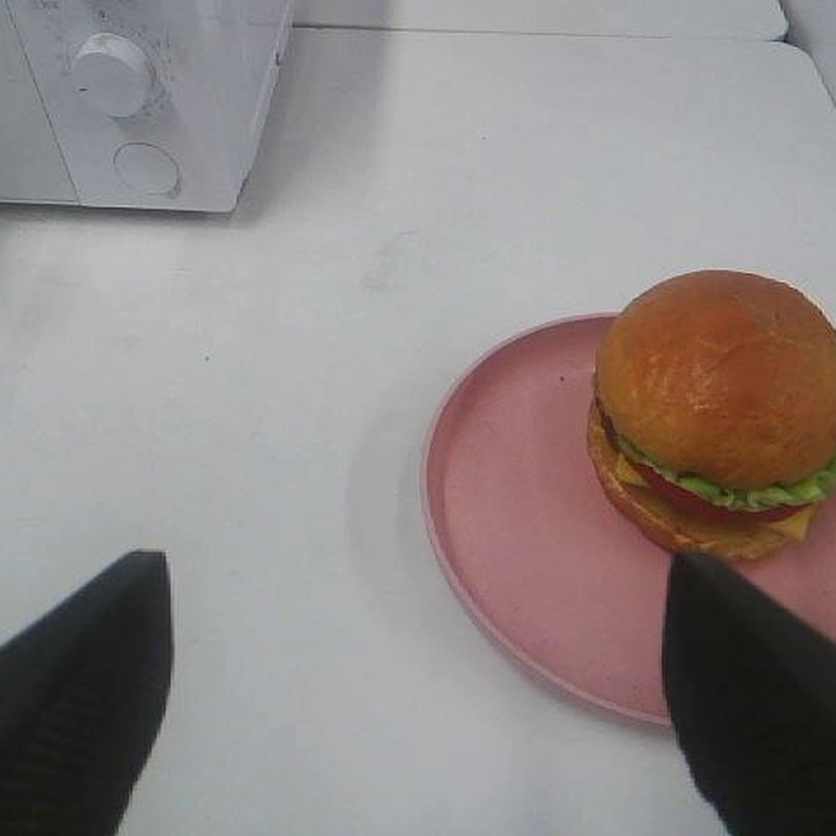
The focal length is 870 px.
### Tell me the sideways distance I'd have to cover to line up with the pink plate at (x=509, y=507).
4.6 cm to the right

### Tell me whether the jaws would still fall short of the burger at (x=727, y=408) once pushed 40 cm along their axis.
no

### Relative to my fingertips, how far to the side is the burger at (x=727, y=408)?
12.1 cm to the right

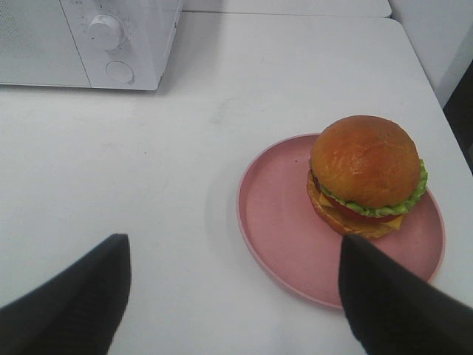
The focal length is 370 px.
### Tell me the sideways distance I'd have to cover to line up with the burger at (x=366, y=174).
12.1 cm to the right

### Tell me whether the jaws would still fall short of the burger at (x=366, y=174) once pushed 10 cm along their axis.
yes

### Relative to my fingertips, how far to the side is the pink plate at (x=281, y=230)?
5.2 cm to the right

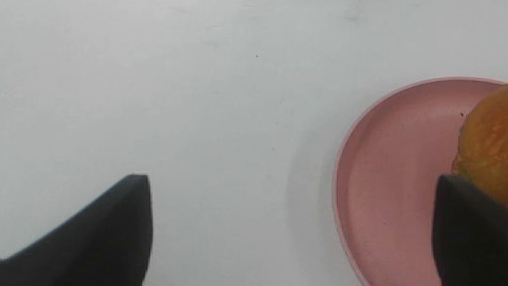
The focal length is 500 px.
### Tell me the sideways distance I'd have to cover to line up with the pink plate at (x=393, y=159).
8.3 cm to the right

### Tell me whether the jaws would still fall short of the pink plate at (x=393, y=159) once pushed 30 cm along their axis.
no

